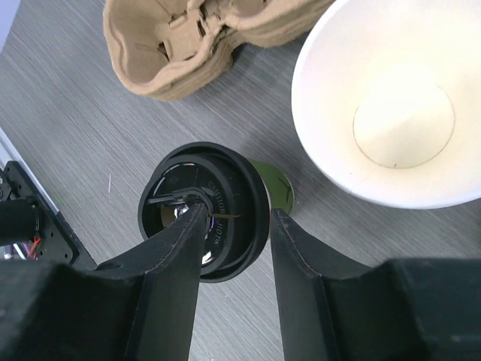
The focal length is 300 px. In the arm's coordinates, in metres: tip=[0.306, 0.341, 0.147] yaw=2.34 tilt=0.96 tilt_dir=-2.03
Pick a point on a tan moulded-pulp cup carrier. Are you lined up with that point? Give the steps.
Tan moulded-pulp cup carrier: at (170, 47)
Spot straight below the gripper: (247, 213)
Offset right in the picture ≈ -0.116 m
Offset up in the picture ≈ 0.147 m
Picture right, in the arm's axes = (cos(yaw), sin(yaw)) = (cos(2.34), sin(2.34)) = (-0.696, 0.718)
Picture up, in the arm's axes = (-sin(yaw), cos(yaw)) = (-0.718, -0.696)
Move = offset right × picture right + offset up × picture up = -0.116 × (-0.696, 0.718) + 0.147 × (-0.718, -0.696) = (-0.025, -0.186) m
Goal = tip + move = (0.306, 0.341) + (-0.025, -0.186) = (0.281, 0.155) m
Length of the move = √((-0.025)² + (-0.186)²) = 0.188 m
Lined up (within 0.02 m)? 0.188 ≥ 0.02, so no
